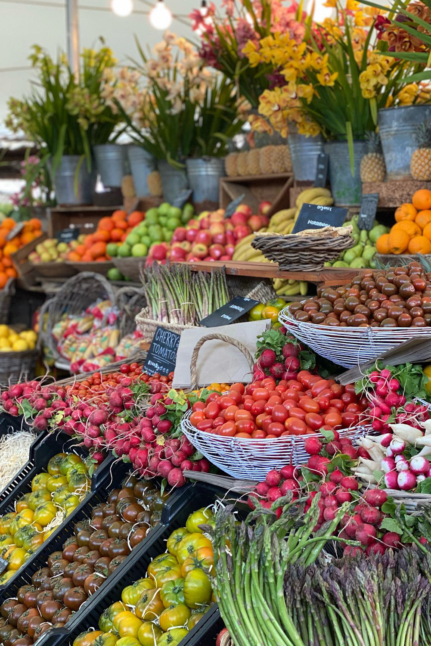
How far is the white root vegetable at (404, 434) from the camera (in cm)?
162.5
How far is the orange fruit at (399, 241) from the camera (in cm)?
280.7
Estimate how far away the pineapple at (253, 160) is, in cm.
442.2
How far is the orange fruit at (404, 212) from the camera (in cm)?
291.4
